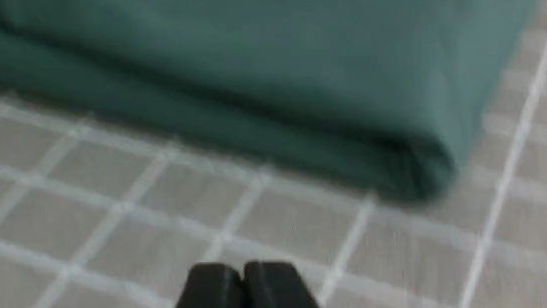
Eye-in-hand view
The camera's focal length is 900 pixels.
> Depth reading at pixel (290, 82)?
15.3 inches
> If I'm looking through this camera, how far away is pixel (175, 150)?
16.2 inches
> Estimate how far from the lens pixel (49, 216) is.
14.9 inches
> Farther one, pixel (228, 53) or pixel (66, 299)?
pixel (228, 53)
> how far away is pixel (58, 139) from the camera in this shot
16.6 inches
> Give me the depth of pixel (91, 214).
14.9 inches
